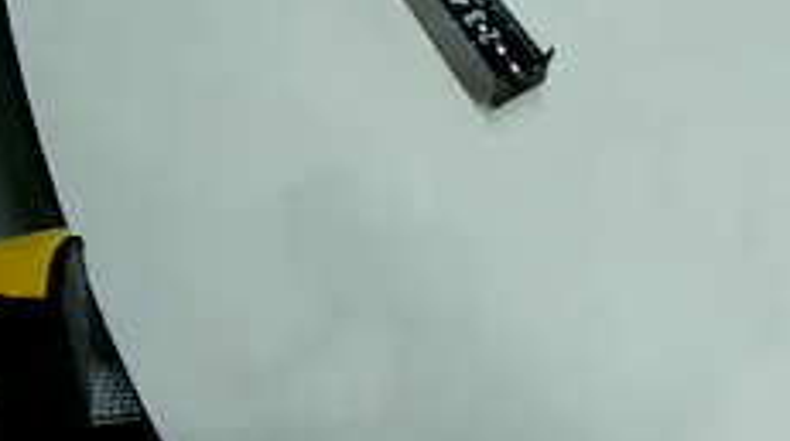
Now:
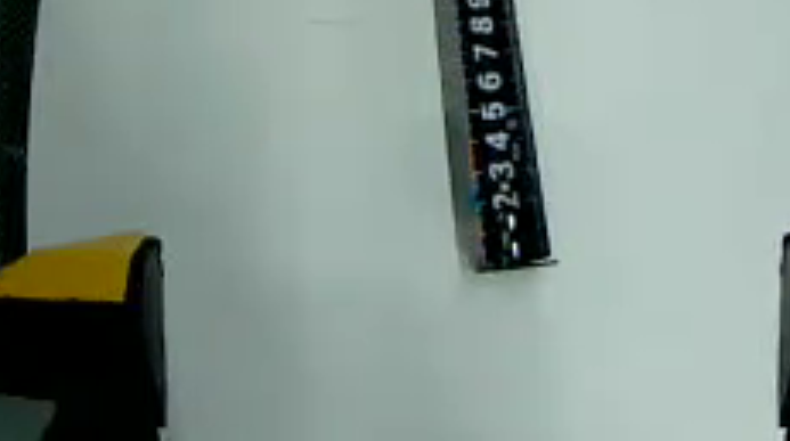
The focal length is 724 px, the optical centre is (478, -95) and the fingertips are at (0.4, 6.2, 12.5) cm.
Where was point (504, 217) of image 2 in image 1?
[493, 48]
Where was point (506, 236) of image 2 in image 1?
[503, 60]
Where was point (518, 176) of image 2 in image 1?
[488, 15]
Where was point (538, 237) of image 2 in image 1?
[527, 47]
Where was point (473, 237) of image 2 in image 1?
[483, 80]
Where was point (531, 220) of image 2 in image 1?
[516, 39]
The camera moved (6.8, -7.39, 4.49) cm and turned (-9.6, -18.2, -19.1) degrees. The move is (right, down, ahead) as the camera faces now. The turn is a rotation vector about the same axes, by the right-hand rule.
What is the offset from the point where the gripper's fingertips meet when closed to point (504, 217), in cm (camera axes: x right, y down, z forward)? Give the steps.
Match in image 1: (493, 48)
Lens distortion: too large to triangulate
Depth by eye ~ 20.8 cm
Right of the camera ~ 0.8 cm
Down from the camera ~ 9.6 cm
Offset = (right, down, depth) - fingertips = (0.8, 9.6, 20.8) - (0.4, 6.2, 12.5) = (0.4, 3.4, 8.3) cm
Between the fingers? no
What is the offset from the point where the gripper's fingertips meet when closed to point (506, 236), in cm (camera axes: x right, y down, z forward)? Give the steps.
Match in image 1: (503, 60)
Lens distortion: too large to triangulate
Depth by eye ~ 20.4 cm
Right of the camera ~ 0.8 cm
Down from the camera ~ 10.1 cm
Offset = (right, down, depth) - fingertips = (0.8, 10.1, 20.4) - (0.4, 6.2, 12.5) = (0.4, 3.9, 7.9) cm
Between the fingers? no
